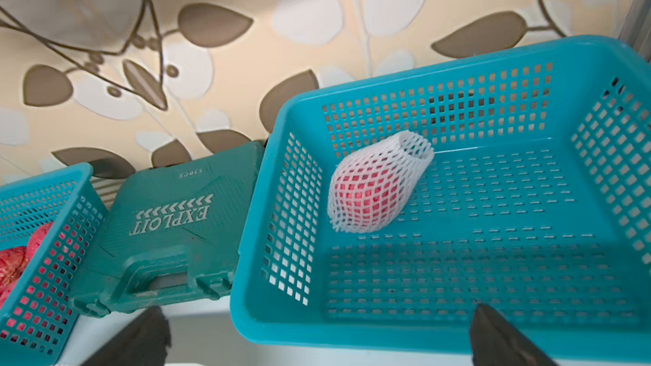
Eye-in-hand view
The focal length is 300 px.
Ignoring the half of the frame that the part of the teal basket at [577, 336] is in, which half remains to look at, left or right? left
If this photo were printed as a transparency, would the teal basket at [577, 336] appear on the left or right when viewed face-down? left
